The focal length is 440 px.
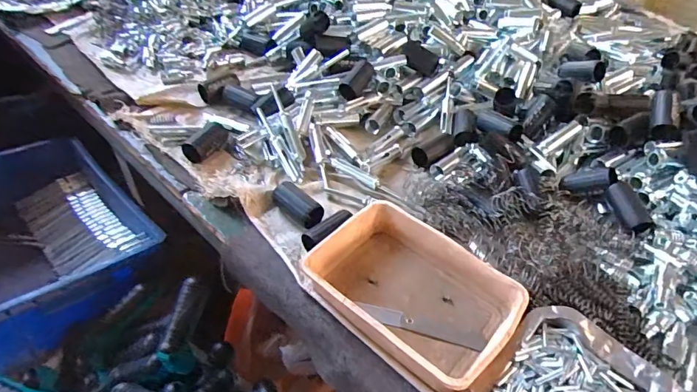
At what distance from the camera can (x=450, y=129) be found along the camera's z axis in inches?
27.16

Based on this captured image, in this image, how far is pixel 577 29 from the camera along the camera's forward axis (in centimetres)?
94.1

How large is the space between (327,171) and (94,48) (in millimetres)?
544

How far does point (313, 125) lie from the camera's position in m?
0.667

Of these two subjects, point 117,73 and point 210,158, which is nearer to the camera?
point 210,158

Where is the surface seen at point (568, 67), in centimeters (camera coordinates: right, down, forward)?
(36.4, -21.0, 71.6)

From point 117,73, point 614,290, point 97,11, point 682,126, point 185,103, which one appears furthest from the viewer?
point 97,11

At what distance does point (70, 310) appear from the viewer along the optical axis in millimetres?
701

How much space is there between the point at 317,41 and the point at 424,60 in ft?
0.614

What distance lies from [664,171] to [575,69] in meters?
0.219

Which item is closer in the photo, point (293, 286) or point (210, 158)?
point (293, 286)

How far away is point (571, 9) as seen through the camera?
0.960 meters

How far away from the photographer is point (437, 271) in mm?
486

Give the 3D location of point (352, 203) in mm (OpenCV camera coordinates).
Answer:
(6, 11, 586)

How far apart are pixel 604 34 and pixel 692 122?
1.444 ft

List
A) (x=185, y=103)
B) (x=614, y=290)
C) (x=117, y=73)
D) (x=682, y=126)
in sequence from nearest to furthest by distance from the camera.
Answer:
1. (x=614, y=290)
2. (x=682, y=126)
3. (x=185, y=103)
4. (x=117, y=73)

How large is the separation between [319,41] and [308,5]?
190 millimetres

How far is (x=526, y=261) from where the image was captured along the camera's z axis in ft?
1.526

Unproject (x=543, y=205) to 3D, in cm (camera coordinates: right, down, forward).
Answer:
(23.9, 1.2, 52.5)

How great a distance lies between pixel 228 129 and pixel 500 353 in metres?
0.479

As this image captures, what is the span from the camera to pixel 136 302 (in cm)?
68.3

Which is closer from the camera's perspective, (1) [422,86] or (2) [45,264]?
(1) [422,86]

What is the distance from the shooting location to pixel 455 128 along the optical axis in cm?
67.9
